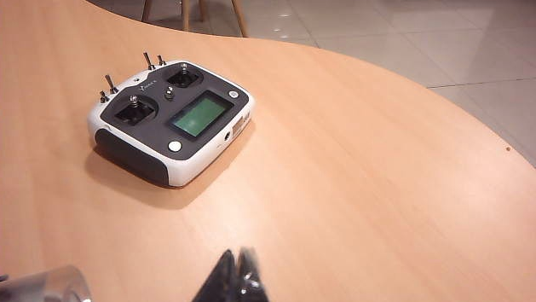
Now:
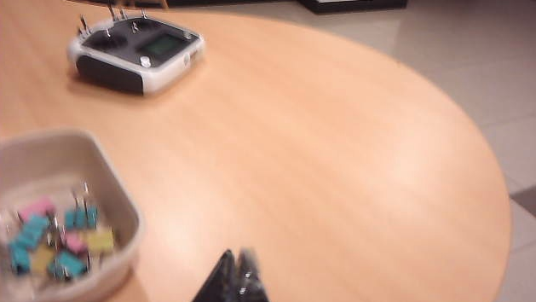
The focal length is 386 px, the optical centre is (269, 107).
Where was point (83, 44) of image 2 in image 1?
[105, 113]
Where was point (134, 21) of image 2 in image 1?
[172, 75]
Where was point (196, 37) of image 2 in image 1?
[244, 96]
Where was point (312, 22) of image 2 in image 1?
[391, 7]
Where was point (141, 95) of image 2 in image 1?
[167, 186]
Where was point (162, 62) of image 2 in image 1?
[195, 145]
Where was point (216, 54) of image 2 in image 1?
[268, 113]
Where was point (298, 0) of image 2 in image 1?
out of view
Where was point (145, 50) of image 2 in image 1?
[177, 127]
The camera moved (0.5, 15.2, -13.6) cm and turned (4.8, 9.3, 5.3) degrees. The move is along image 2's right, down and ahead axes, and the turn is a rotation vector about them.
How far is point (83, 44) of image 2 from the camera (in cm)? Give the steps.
In image 1: (105, 113)
Lens distortion: small
With the camera's turn undone = (105, 113) rotated by (-4.8, -9.3, -5.3) degrees = (26, 167)
Shift in y = 167 - 44 = 123 px
Pixels from centre = 167 - 107 = 60 px
Depth = (focal length * move down - pixels from centre * move ahead) / shift = (386 * 15.2 - 60 * (-13.6)) / 123 = (5867.2 - (-816)) / 123 = 6683.2 / 123 = 54.3 cm
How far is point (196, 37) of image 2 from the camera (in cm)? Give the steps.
In image 1: (244, 96)
Lens distortion: small
With the camera's turn undone = (244, 96) rotated by (-4.8, -9.3, -5.3) degrees = (180, 134)
Shift in y = 134 - 37 = 97 px
Pixels from centre = 134 - 107 = 27 px
Depth = (focal length * move down - pixels from centre * move ahead) / shift = (386 * 15.2 - 27 * (-13.6)) / 97 = (5867.2 - (-367.2)) / 97 = 6234.4 / 97 = 64.3 cm
